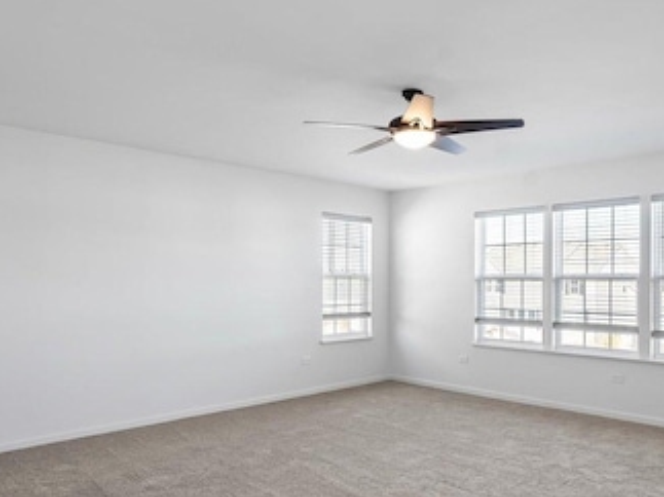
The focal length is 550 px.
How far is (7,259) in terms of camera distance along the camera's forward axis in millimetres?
5384

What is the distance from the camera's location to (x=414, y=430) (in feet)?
16.9

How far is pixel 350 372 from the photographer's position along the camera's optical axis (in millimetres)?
7488

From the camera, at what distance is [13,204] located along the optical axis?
5452 millimetres

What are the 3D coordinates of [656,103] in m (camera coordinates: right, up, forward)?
(2.36, 1.06, 3.70)

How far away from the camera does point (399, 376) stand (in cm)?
776

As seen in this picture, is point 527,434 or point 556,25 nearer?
point 556,25

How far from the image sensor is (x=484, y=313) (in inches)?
265

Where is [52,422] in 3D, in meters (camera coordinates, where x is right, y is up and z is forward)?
(-2.42, -1.58, 5.47)

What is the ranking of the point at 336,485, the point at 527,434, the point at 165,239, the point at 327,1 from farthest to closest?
the point at 165,239 > the point at 527,434 > the point at 336,485 > the point at 327,1

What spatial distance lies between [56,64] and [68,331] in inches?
105

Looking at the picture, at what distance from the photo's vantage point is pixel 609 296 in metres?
5.47

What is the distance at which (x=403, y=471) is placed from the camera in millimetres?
4076

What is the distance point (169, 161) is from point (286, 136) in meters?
1.63

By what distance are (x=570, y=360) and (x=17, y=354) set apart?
5.28 metres

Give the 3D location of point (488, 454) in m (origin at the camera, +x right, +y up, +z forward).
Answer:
(1.30, -1.71, 4.32)

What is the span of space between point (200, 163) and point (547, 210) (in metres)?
3.88

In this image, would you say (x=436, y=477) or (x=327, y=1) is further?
(x=436, y=477)

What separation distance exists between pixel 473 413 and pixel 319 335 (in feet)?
7.71

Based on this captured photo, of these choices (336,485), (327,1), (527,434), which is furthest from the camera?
(527,434)

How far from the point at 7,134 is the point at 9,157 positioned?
191mm

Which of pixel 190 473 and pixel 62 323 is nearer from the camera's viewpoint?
pixel 190 473

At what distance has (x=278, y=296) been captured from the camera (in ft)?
22.8
